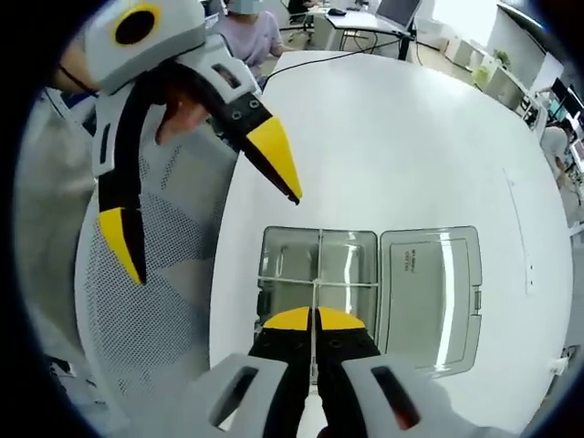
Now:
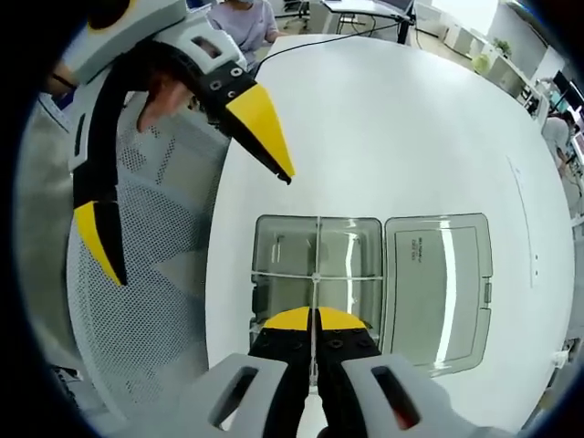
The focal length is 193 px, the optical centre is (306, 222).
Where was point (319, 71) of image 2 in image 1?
[324, 88]
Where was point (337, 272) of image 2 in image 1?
[336, 279]
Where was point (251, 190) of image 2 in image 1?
[257, 202]
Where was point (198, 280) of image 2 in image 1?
[203, 285]
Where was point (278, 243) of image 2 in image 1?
[282, 253]
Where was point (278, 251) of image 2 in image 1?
[282, 260]
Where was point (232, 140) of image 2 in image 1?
[241, 154]
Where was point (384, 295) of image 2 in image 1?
[379, 301]
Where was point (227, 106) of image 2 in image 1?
[247, 135]
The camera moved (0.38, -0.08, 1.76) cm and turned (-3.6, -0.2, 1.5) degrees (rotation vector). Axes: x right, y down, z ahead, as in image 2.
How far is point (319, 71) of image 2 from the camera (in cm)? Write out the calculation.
Same point in image 1: (324, 88)
Lens distortion: too large to triangulate
Estimated depth ≈ 30.8 cm
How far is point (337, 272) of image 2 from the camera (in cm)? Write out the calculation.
Same point in image 1: (336, 279)
Lens distortion: small
Corrected for the turn = (336, 279) rotated by (3.6, 0.2, -1.5) degrees = (338, 265)
Shift in y = 265 - 272 = -7 px, too small to triangulate
Estimated depth ≈ 20.0 cm
